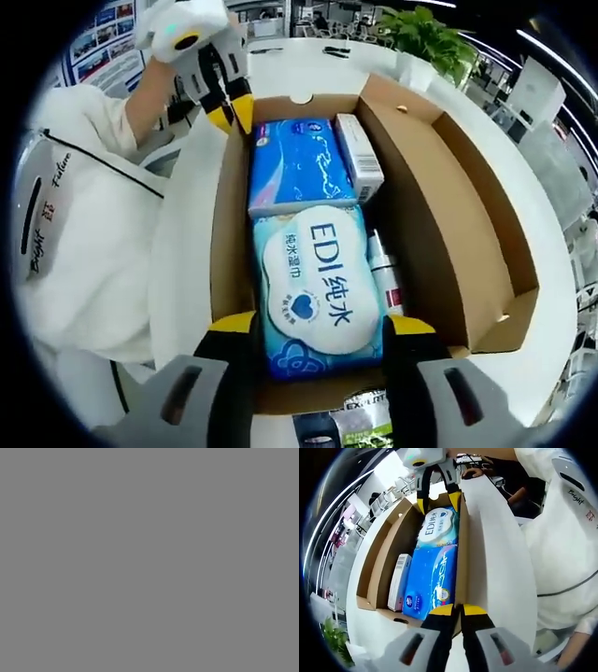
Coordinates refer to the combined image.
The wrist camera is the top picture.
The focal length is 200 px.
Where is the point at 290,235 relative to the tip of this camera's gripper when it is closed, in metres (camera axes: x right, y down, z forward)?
(-0.030, -0.050, 0.016)

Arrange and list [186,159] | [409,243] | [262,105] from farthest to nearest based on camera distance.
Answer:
1. [186,159]
2. [262,105]
3. [409,243]

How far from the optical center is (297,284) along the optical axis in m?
0.127

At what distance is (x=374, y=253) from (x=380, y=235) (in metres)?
0.021

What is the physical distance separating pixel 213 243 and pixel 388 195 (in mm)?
157

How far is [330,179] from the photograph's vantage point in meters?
0.178

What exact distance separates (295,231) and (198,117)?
1.303 ft

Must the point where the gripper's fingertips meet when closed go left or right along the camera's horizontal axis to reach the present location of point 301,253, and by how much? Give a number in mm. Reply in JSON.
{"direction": "left", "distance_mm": 21}

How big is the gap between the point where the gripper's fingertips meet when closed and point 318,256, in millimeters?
37

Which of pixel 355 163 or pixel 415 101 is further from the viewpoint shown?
pixel 415 101

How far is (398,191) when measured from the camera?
16.6 centimetres

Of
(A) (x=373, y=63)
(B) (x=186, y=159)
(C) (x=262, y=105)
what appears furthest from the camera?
(A) (x=373, y=63)

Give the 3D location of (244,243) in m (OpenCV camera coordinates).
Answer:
(-0.064, 0.014, 0.171)

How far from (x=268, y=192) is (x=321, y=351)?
13.1cm

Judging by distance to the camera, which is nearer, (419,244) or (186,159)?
(419,244)

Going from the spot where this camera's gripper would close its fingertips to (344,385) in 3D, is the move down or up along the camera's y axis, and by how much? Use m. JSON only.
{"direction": "down", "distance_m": 0.045}

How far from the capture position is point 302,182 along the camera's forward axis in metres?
0.173

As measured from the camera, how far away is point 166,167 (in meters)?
0.384

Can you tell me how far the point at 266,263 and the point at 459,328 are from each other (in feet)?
0.479

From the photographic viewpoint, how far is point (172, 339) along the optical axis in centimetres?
14.7

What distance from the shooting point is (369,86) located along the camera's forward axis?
0.657 ft

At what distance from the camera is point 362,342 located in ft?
0.360

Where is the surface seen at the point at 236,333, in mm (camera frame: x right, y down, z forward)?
(-37, 50, 77)

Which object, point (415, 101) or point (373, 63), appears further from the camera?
point (373, 63)

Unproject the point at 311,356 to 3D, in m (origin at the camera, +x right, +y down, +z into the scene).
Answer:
(-0.003, 0.087, 0.112)

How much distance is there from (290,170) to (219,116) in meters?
0.105

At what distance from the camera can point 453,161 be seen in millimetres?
215
